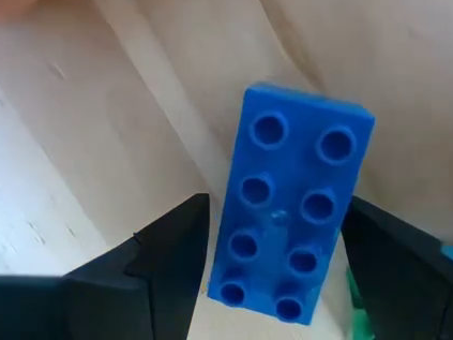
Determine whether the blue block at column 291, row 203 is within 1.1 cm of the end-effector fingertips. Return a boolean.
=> false
